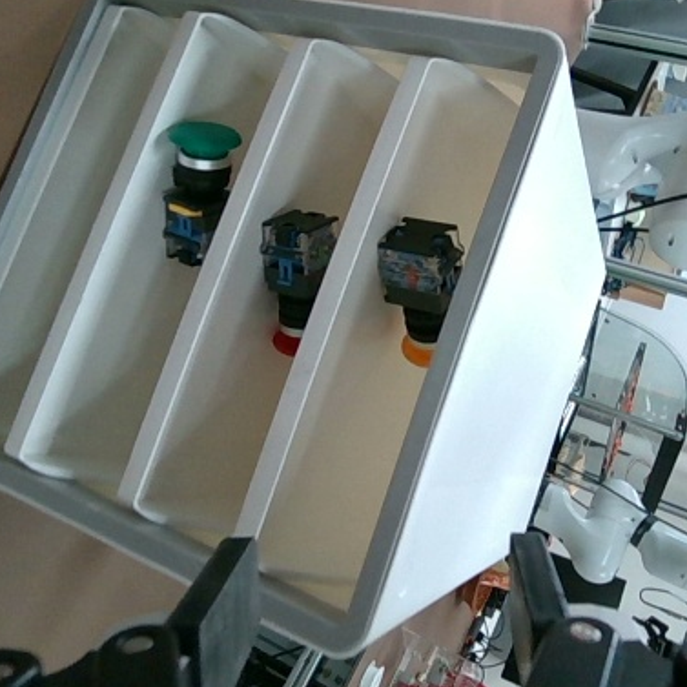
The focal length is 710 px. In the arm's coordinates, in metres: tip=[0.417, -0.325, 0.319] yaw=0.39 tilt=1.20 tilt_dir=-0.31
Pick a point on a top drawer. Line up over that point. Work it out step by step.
Top drawer: at (443, 460)
Spot straight below the gripper: left of the picture
Gap right in the picture ~ 0.102 m
Gap up in the picture ~ -0.106 m
Picture right, in the arm's axes = (cos(yaw), sin(yaw)) = (cos(0.39), sin(0.39)) = (0.925, 0.380)
Picture up, in the arm's axes = (-sin(yaw), cos(yaw)) = (-0.380, 0.925)
Move = gap right * picture right + gap up * picture up = 0.102 * (0.925, 0.380) + (-0.106) * (-0.380, 0.925) = (0.135, -0.059) m
Goal = tip + move = (0.417, -0.325) + (0.135, -0.059) = (0.552, -0.384) m
Length of the move = sqrt(0.135**2 + (-0.059)**2) = 0.147 m
Lined up before moving (within 0.02 m)? 0.147 >= 0.02, so no
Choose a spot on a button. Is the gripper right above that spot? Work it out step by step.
Button: at (420, 268)
Spot straight below the gripper: left of the picture
Gap right in the picture ~ 0.176 m
Gap up in the picture ~ -0.067 m
Picture right, in the arm's axes = (cos(yaw), sin(yaw)) = (cos(0.39), sin(0.39)) = (0.925, 0.380)
Picture up, in the arm's axes = (-sin(yaw), cos(yaw)) = (-0.380, 0.925)
Move = gap right * picture right + gap up * picture up = 0.176 * (0.925, 0.380) + (-0.067) * (-0.380, 0.925) = (0.188, 0.005) m
Goal = tip + move = (0.417, -0.325) + (0.188, 0.005) = (0.605, -0.320) m
Length of the move = sqrt(0.188**2 + 0.005**2) = 0.188 m
Lined up (within 0.02 m)? 0.188 >= 0.02, so no
